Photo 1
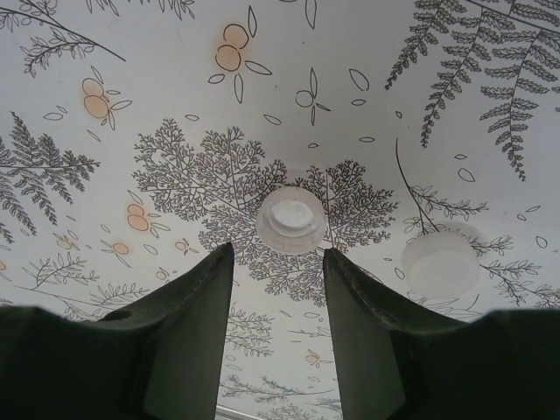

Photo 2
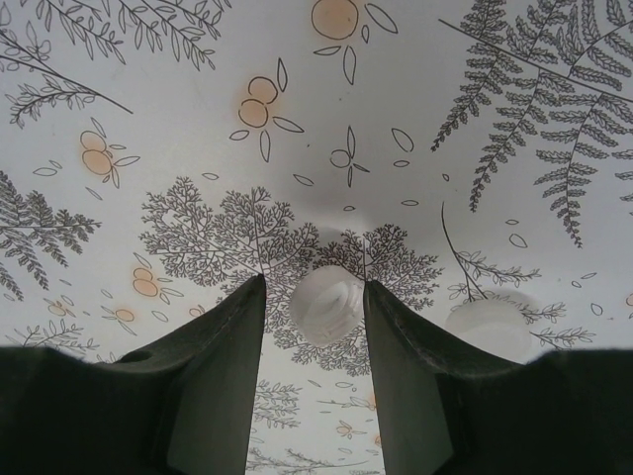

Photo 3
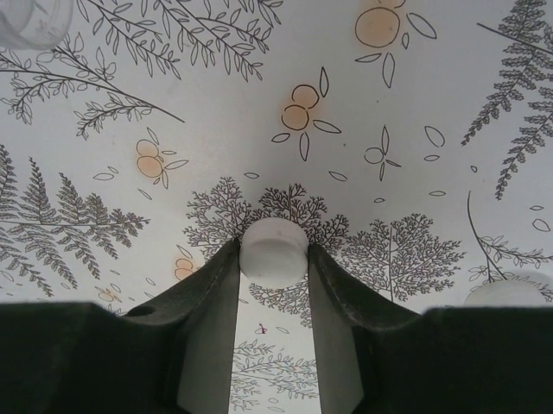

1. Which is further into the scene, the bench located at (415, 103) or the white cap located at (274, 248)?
the white cap
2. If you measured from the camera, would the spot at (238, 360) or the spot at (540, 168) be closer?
the spot at (540, 168)
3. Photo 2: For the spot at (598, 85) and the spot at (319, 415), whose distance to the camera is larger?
the spot at (319, 415)
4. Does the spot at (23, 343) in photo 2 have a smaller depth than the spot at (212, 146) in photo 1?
no
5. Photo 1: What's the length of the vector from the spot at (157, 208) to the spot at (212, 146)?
around 4.7 centimetres
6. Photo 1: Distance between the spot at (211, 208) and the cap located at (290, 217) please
around 3.9 centimetres
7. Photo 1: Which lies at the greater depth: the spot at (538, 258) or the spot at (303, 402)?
the spot at (303, 402)
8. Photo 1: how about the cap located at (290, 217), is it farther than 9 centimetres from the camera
yes
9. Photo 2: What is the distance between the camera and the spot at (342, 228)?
around 14.5 centimetres
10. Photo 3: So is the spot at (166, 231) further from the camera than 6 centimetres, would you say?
yes
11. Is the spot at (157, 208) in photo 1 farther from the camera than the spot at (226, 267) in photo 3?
yes
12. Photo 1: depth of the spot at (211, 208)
around 16.5 centimetres
